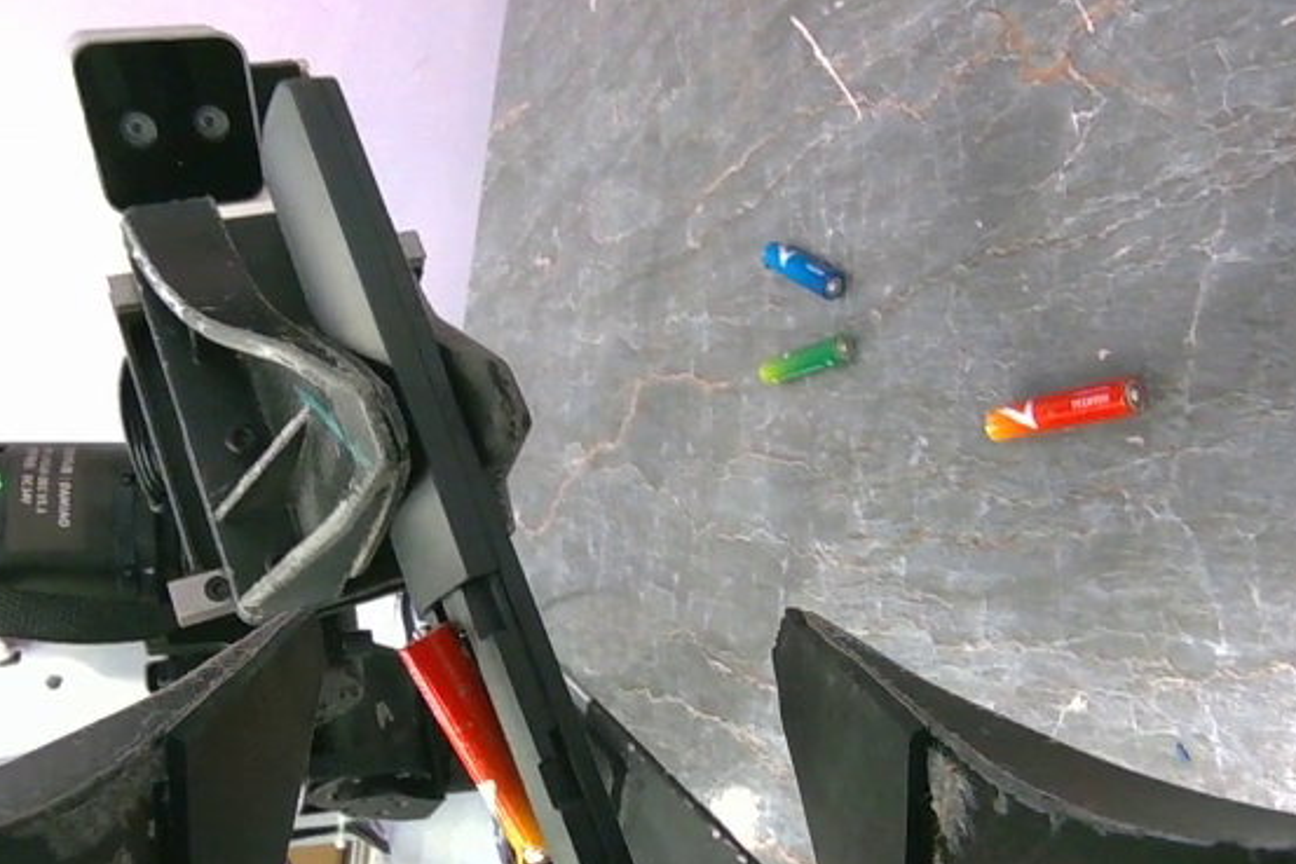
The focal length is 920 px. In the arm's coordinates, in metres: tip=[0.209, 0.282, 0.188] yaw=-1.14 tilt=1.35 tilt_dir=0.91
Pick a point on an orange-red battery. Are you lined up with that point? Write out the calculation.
Orange-red battery: at (1121, 399)
Spot straight below the gripper: (544, 630)
Error right in the picture ≈ -0.003 m
Error up in the picture ≈ 0.061 m
Picture right, in the arm's axes = (cos(yaw), sin(yaw)) = (cos(-1.14), sin(-1.14)) = (0.418, -0.909)
Picture up, in the arm's axes = (-sin(yaw), cos(yaw)) = (0.909, 0.418)
Move = error right × picture right + error up × picture up = -0.003 × (0.418, -0.909) + 0.061 × (0.909, 0.418) = (0.054, 0.028) m
Target = tip + move = (0.209, 0.282) + (0.054, 0.028) = (0.263, 0.310) m
Length of the move = √(0.054² + 0.028²) = 0.061 m
Lined up (within 0.02 m)? 0.061 ≥ 0.02, so no
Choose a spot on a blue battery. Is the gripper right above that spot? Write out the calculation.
Blue battery: at (800, 265)
Spot straight below the gripper: (544, 630)
Error right in the picture ≈ -0.116 m (measured in the arm's xy plane; from this camera angle, the point appears right of the landing spot)
Error up in the picture ≈ 0.143 m
Picture right, in the arm's axes = (cos(yaw), sin(yaw)) = (cos(-1.14), sin(-1.14)) = (0.418, -0.909)
Picture up, in the arm's axes = (-sin(yaw), cos(yaw)) = (0.909, 0.418)
Move = error right × picture right + error up × picture up = -0.116 × (0.418, -0.909) + 0.143 × (0.909, 0.418) = (0.081, 0.165) m
Target = tip + move = (0.209, 0.282) + (0.081, 0.165) = (0.290, 0.447) m
Length of the move = √(0.081² + 0.165²) = 0.184 m
Lined up (within 0.02 m)? 0.184 ≥ 0.02, so no
